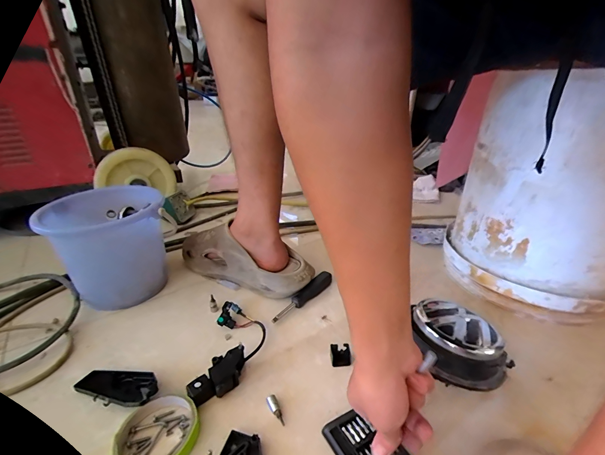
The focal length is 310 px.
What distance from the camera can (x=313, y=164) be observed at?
0.20m

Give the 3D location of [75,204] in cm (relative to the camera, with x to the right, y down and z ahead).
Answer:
(-40.5, -4.0, 55.4)

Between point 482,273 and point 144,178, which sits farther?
point 144,178

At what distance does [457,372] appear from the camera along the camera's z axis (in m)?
0.36

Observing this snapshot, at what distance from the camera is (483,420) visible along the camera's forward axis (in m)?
0.36

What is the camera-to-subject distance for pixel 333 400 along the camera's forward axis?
1.254 ft

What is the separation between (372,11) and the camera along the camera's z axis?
6.40 inches

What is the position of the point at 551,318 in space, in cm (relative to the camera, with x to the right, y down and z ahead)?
(38.7, 14.2, 48.4)

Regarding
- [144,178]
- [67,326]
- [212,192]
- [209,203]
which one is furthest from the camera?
[212,192]

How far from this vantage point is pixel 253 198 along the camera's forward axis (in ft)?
1.72

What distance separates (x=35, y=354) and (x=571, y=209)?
76.7 cm

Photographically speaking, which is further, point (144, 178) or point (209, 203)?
point (209, 203)

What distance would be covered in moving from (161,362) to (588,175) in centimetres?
62.5

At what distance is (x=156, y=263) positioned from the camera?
1.893 feet

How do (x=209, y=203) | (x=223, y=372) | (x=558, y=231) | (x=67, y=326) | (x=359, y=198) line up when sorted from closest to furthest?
(x=359, y=198) < (x=223, y=372) < (x=558, y=231) < (x=67, y=326) < (x=209, y=203)

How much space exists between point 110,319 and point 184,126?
2.312ft

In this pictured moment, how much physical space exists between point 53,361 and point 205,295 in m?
0.23

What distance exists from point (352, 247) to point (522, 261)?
1.318ft

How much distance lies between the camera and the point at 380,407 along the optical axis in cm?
27.1

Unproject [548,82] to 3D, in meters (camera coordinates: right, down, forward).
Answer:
(0.320, -0.189, 0.406)

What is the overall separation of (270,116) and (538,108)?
0.37m

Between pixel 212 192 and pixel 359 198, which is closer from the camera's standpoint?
pixel 359 198

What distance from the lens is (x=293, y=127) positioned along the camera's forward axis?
0.20m
